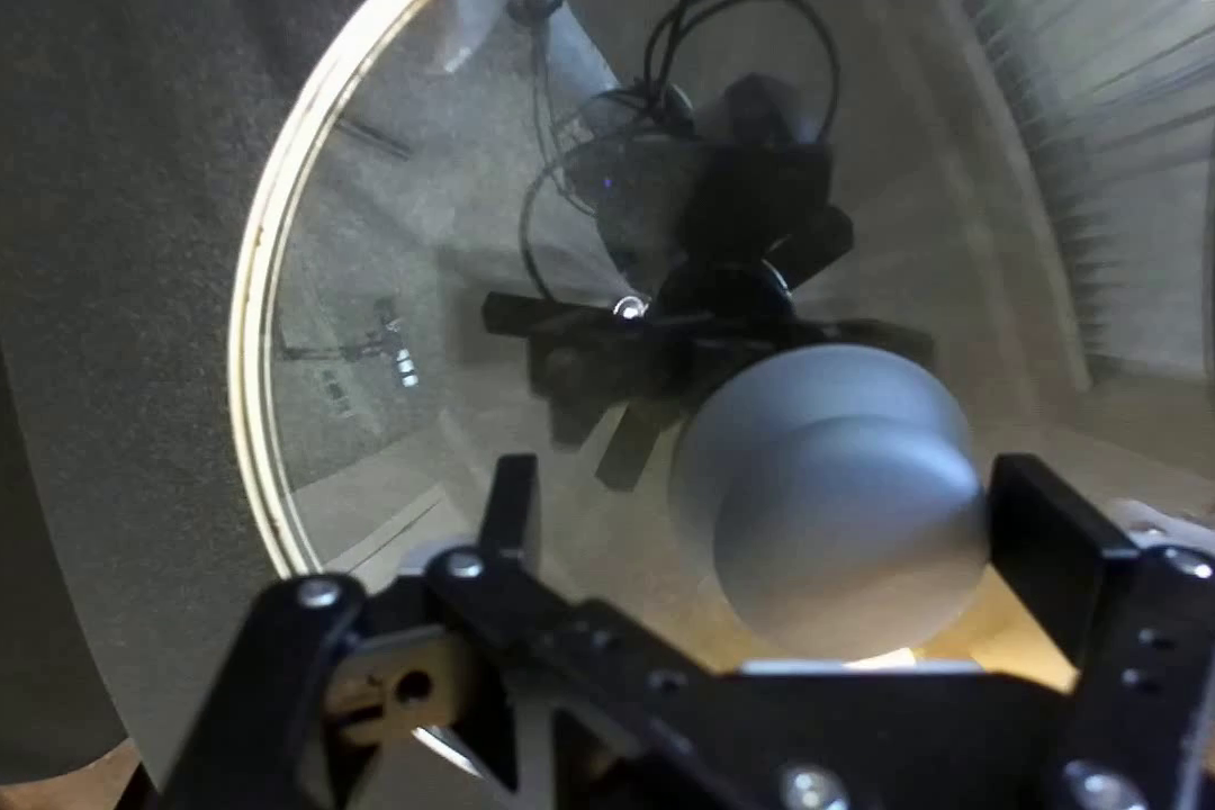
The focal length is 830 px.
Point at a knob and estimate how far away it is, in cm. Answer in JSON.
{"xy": [849, 540], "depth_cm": 15.3}
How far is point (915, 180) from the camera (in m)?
0.191
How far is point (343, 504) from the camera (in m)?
0.224
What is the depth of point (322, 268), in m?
0.196
